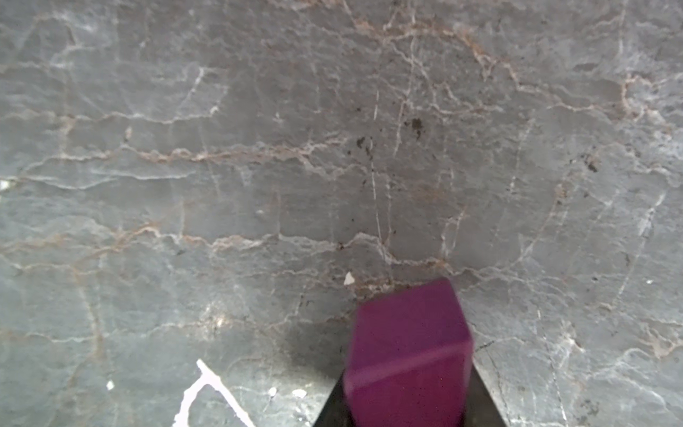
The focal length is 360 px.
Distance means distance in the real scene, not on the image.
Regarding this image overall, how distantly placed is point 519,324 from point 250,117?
8.7 centimetres

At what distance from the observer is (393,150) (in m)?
0.088

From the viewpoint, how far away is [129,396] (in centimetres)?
11.2

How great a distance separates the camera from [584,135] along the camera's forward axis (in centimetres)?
8.0

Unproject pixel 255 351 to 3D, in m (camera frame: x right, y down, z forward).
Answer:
(-0.022, 0.034, 0.105)

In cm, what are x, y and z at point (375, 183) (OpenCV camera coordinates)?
(0.9, -0.7, 9.0)

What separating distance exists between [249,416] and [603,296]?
0.103 metres

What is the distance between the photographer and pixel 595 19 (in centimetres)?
7.4

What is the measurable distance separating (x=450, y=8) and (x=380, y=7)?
0.66 inches

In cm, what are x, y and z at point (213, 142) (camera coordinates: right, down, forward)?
(-3.0, -1.7, 9.4)

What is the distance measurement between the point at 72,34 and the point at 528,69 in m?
0.108

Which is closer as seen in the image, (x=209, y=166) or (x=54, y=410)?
(x=209, y=166)

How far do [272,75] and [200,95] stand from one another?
1.8 centimetres

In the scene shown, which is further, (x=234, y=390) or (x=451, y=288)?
(x=234, y=390)

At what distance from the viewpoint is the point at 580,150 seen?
3.20 inches

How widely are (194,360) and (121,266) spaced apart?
1.17 inches

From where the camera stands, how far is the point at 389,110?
86mm

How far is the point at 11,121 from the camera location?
9.9cm

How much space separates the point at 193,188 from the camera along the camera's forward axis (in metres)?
0.097

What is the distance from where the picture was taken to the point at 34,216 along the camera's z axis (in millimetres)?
104

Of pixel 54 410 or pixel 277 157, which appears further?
pixel 54 410
